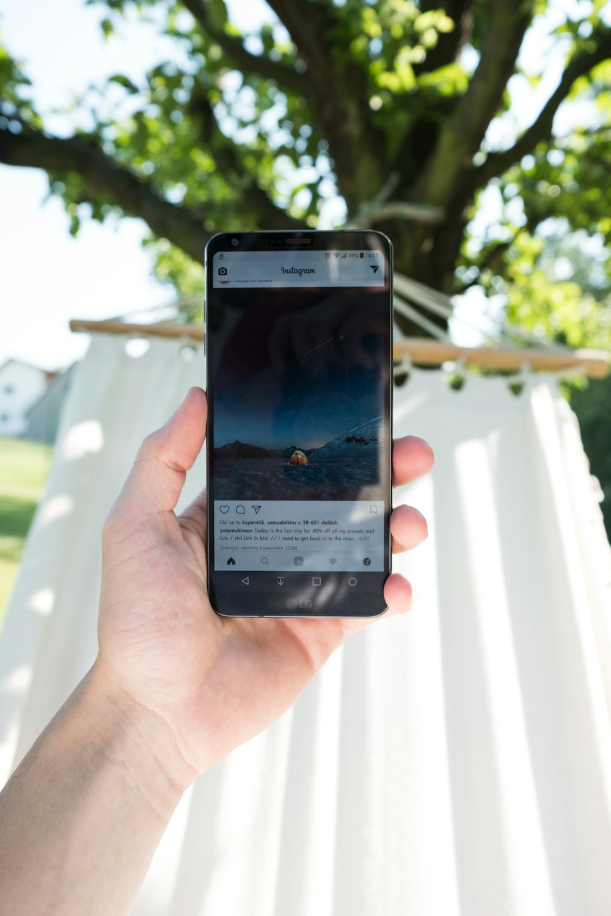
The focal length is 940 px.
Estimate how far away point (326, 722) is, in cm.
46.1
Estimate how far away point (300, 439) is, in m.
0.364
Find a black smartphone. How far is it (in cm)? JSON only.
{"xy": [299, 422], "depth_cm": 36.4}
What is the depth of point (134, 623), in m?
0.335
